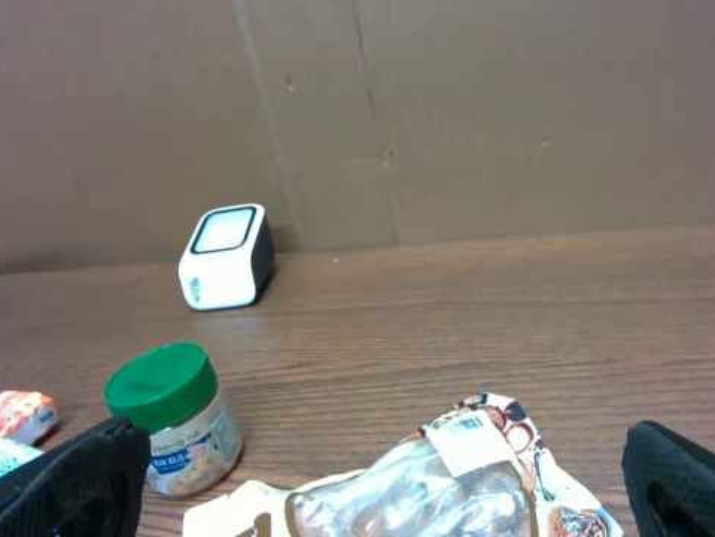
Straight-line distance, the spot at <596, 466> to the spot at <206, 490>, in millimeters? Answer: Roughly 257 mm.
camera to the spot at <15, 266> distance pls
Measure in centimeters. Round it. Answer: Roughly 91 cm.
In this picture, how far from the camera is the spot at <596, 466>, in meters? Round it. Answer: Roughly 0.28 m.
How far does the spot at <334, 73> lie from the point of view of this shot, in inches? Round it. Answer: Roughly 23 in.
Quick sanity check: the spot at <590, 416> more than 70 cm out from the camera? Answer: No.
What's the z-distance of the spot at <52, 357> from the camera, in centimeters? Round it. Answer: Roughly 56 cm.
